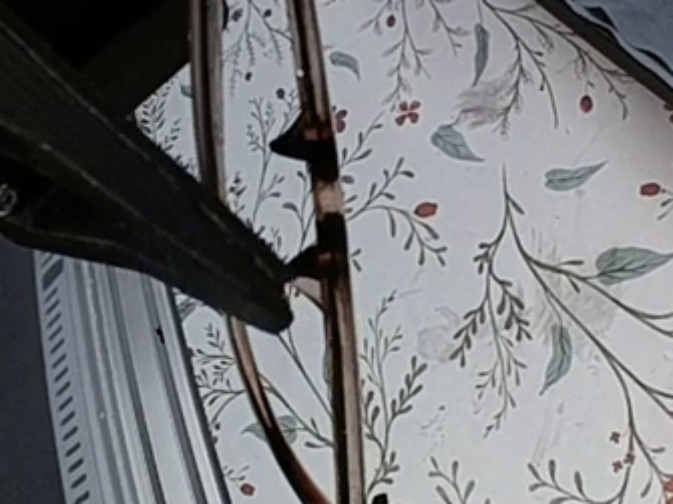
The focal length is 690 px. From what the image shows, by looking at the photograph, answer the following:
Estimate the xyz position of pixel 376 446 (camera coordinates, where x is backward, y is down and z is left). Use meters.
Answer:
(-0.281, 0.082, -0.017)

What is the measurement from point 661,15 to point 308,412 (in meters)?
0.227

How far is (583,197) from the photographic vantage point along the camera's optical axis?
0.851ft

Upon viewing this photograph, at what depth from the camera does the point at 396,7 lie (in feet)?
1.162

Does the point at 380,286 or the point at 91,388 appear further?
the point at 91,388

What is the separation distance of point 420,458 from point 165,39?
19.6cm

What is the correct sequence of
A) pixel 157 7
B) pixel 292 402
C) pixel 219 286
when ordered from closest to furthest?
1. pixel 219 286
2. pixel 157 7
3. pixel 292 402

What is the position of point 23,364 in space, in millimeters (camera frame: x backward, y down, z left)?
(-465, 86, 229)

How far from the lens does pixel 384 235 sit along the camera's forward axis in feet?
1.026

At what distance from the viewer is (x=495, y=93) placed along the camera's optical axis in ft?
0.985

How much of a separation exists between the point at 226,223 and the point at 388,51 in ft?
0.953

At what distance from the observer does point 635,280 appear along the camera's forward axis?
0.780 ft

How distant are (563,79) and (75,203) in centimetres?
23.1

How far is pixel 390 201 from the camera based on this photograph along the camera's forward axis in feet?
1.040

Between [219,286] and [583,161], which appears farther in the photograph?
[583,161]

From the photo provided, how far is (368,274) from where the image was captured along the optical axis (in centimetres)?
31.1

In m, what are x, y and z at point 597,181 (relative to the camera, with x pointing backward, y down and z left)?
(-0.258, -0.027, -0.104)

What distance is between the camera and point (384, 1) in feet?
1.189

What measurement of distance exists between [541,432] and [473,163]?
0.120 meters

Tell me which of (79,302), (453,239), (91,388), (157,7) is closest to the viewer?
(157,7)

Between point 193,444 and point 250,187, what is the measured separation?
0.469 ft

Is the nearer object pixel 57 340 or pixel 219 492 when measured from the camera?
pixel 219 492

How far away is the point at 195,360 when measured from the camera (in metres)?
0.361
